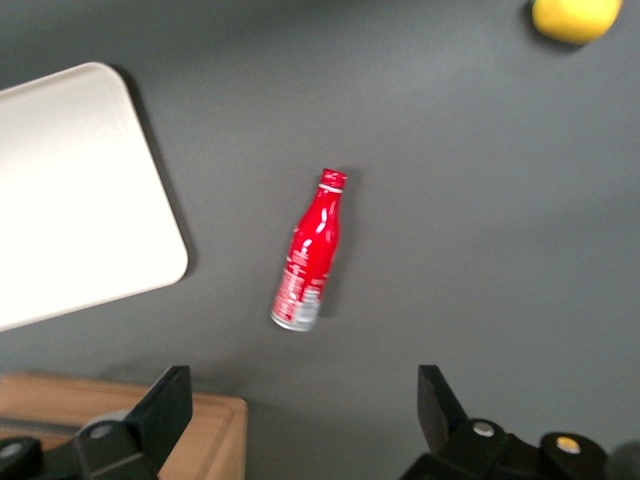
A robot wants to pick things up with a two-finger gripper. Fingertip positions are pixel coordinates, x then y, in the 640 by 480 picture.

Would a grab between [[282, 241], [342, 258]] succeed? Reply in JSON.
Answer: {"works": true}

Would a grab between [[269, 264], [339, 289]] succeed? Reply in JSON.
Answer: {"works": true}

